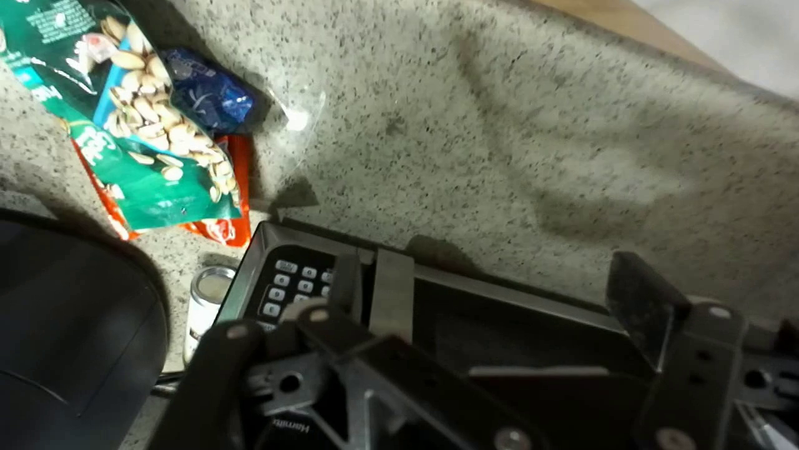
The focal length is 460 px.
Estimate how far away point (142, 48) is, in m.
0.301
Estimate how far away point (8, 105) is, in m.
0.375
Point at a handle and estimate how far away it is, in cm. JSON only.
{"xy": [392, 294], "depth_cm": 33.5}
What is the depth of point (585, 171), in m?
0.391
